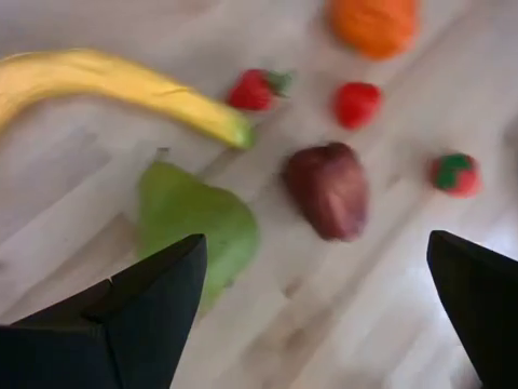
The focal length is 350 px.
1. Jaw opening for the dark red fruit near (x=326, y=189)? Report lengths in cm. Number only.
5.7
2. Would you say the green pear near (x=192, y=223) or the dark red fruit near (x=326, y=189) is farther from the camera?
dark red fruit
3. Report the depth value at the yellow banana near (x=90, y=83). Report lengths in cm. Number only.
20.5
